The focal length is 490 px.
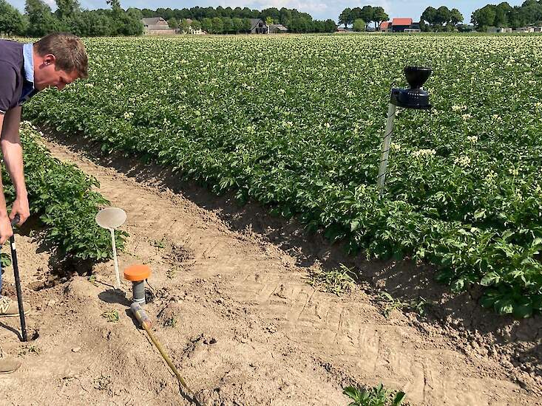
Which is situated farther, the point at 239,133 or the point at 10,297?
the point at 239,133

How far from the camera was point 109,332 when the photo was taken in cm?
369

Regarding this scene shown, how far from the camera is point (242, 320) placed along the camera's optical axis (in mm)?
4017

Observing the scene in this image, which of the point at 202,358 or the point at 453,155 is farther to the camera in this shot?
the point at 453,155

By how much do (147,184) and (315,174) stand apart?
2695mm

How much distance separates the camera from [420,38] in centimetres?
4597

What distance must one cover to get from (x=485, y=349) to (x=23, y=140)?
6612mm

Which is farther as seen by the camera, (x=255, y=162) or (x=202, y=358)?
(x=255, y=162)

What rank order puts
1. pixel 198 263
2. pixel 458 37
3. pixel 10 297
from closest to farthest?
pixel 10 297, pixel 198 263, pixel 458 37

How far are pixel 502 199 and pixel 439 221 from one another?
66 centimetres

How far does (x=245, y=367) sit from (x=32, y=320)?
5.88ft

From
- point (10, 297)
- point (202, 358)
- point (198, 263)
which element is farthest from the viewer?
point (198, 263)

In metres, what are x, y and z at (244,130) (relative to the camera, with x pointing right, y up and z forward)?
(-0.41, 1.10, 7.46)

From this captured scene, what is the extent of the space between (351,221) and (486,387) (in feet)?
5.99

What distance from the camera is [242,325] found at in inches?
155

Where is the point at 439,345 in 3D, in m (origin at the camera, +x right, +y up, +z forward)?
(1.27, -1.08, 3.84)

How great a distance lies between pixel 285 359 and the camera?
11.8 feet

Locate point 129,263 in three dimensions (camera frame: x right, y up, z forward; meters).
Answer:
(-1.41, -0.60, 4.84)

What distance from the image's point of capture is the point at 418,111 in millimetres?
8854

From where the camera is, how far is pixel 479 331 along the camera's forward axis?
12.7 feet

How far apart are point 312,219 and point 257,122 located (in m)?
3.80

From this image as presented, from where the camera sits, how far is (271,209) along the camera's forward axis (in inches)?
221

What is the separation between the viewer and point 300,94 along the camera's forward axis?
35.8ft
